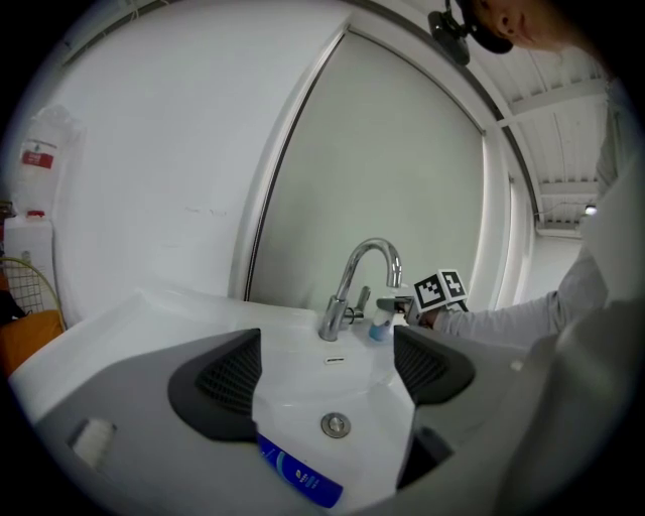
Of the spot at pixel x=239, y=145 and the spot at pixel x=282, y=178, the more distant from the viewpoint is the spot at pixel x=282, y=178.
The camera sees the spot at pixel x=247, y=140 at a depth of 0.287 metres.
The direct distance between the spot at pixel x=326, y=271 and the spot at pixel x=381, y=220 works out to 0.305 metres.
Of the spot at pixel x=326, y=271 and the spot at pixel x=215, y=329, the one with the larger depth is the spot at pixel x=326, y=271.
